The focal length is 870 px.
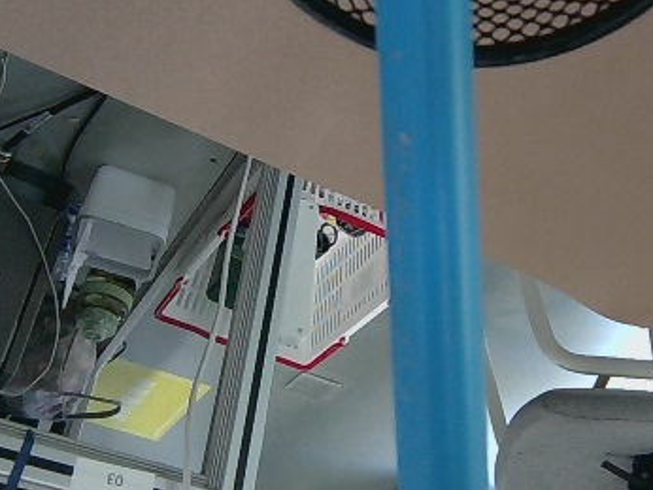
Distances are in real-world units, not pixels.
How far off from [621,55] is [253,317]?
2.748ft

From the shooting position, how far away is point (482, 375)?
0.389ft

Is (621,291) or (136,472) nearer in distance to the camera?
(621,291)

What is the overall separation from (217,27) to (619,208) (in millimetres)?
198

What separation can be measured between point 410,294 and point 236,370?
0.981 meters

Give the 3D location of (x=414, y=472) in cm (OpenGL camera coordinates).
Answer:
(1.2, -3.1, -11.8)

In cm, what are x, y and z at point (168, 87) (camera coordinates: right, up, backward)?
(-6.4, 6.4, -35.6)

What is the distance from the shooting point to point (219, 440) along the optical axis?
1028 mm

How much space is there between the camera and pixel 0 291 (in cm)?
145.3

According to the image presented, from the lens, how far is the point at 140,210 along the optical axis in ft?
5.231

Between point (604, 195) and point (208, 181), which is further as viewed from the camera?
point (208, 181)

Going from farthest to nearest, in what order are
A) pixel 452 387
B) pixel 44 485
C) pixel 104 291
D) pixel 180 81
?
pixel 104 291 → pixel 44 485 → pixel 180 81 → pixel 452 387

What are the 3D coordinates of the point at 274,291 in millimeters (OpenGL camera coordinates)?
(-68, -61, -1153)

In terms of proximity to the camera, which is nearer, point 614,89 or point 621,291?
point 614,89

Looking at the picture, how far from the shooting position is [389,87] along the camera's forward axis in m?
0.116

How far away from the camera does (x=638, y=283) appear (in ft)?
1.434

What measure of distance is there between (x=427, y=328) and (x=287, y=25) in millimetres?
230

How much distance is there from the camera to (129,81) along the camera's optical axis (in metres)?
0.355

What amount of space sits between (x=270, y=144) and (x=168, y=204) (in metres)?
1.268

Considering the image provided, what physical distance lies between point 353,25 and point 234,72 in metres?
0.153

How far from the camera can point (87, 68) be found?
35.1 centimetres

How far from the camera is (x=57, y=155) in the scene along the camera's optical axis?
5.224 ft

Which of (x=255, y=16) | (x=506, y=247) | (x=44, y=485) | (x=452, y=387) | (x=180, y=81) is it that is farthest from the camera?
(x=44, y=485)
